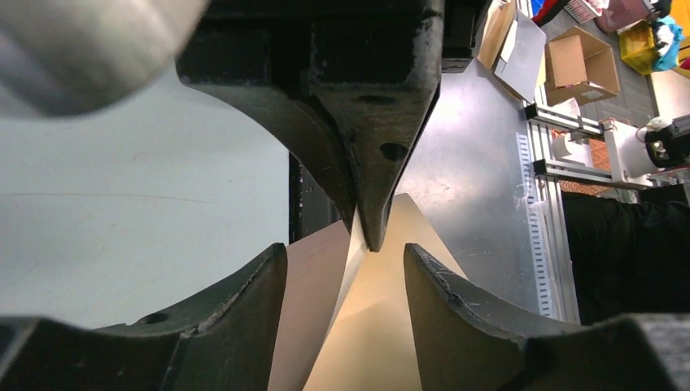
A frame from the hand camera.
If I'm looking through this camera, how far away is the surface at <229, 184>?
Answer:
41.6 cm.
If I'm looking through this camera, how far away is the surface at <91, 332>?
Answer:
3.3 cm.
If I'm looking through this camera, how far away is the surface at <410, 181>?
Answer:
54.6 cm.
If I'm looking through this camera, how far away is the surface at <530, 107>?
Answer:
72.5 cm.
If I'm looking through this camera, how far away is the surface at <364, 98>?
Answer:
7.2 cm.
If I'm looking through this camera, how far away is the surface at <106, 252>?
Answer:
34.6 cm.
